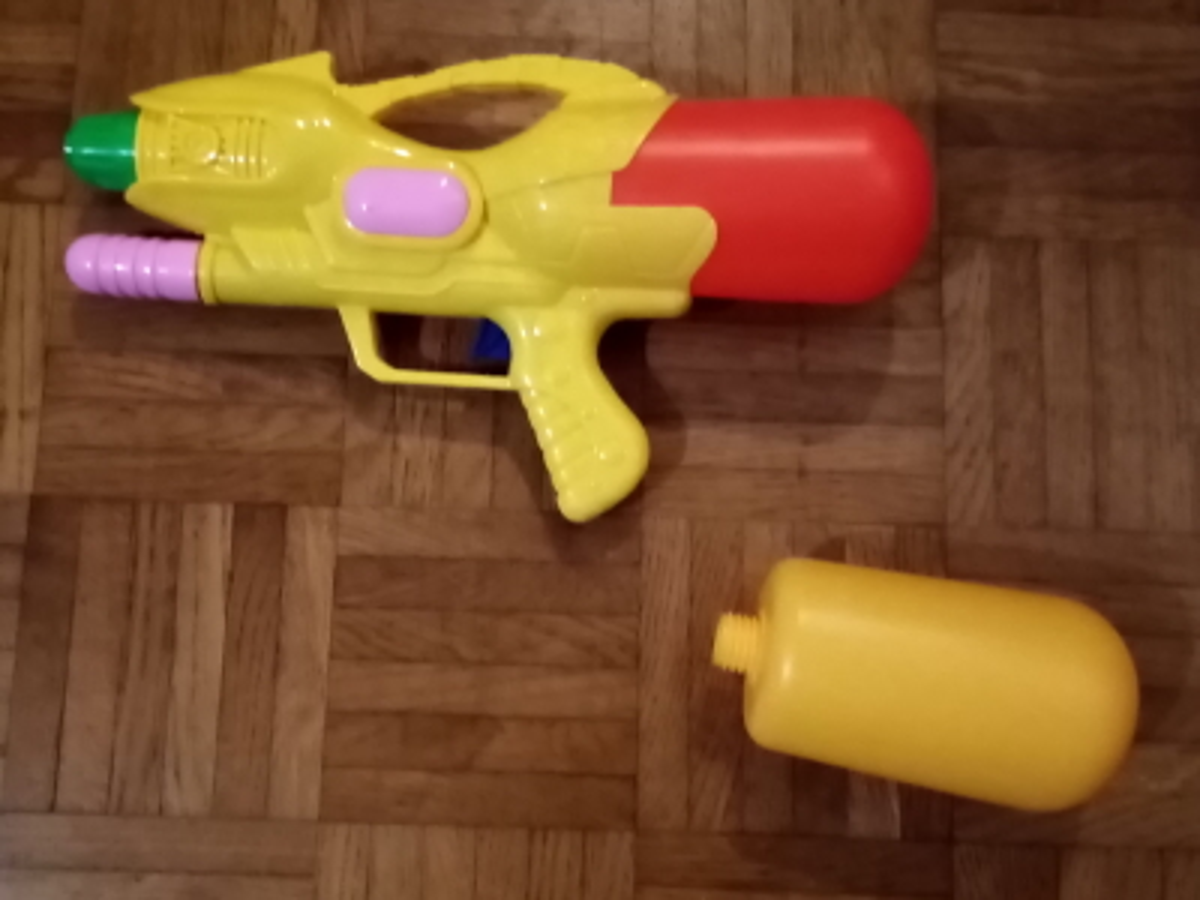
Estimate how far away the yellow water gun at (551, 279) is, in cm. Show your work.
Opposite edges: (63, 140), (910, 264)
True span ≈ 37.3 cm
Span in the image = √((910 − 63)² + (264 − 140)²) = 856 px
Focal length ≈ 900 px
Distance = focal length × true span / span in the image = 900 × 37.3 / 856 = 39.2 cm
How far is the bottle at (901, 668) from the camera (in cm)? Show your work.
Opposite edges: (716, 633), (1136, 724)
True span ≈ 18.2 cm
Span in the image = √((1136 − 716)² + (724 − 633)²) = 430 px
Distance = focal length × true span / span in the image = 900 × 18.2 / 430 = 38.1 cm
